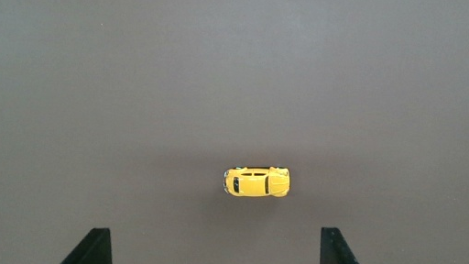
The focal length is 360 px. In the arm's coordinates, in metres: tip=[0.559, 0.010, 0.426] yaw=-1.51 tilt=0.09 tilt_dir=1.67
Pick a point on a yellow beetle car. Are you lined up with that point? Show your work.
Yellow beetle car: at (243, 181)
Spot straight below the gripper: (257, 114)
Error right in the picture ≈ -0.023 m
Error up in the picture ≈ -0.105 m
Picture right, in the arm's axes = (cos(yaw), sin(yaw)) = (cos(-1.51), sin(-1.51)) = (0.061, -0.998)
Picture up, in the arm's axes = (-sin(yaw), cos(yaw)) = (0.998, 0.061)
Move = error right × picture right + error up × picture up = -0.023 × (0.061, -0.998) + (-0.105) × (0.998, 0.061) = (-0.106, 0.017) m
Goal = tip + move = (0.559, 0.010) + (-0.106, 0.017) = (0.453, 0.027) m
Distance to move = √((-0.106)² + 0.017²) = 0.107 m
Lined up (within 0.02 m)? 0.107 ≥ 0.02, so no
